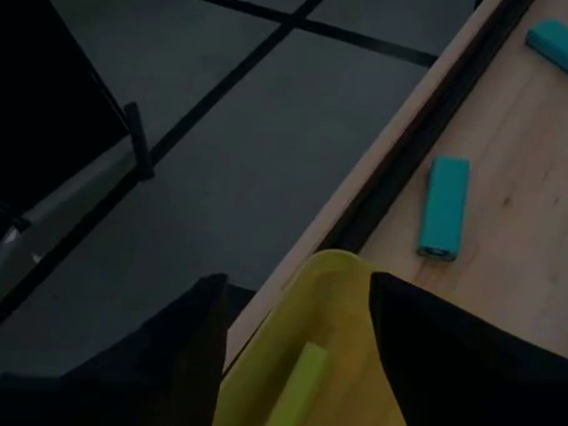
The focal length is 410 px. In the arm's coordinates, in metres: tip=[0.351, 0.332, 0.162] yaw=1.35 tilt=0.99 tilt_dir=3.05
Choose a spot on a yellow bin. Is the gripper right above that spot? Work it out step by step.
Yellow bin: pixel (317, 365)
Where the gripper would land: (331, 403)
Offset right in the image ≈ -0.005 m
Offset up in the image ≈ 0.016 m
Image right, in the arm's axes = (cos(yaw), sin(yaw)) = (cos(1.35), sin(1.35)) = (0.219, 0.976)
Image up, in the arm's axes = (-sin(yaw), cos(yaw)) = (-0.976, 0.219)
Move = offset right * image right + offset up * image up = -0.005 * (0.219, 0.976) + 0.016 * (-0.976, 0.219) = (-0.017, -0.001) m
New position = tip + move = (0.351, 0.332) + (-0.017, -0.001) = (0.334, 0.331) m
Distance to move = sqrt((-0.017)^2 + (-0.001)^2) = 0.017 m
Lined up (within 0.02 m)? 0.017 < 0.02, so yes
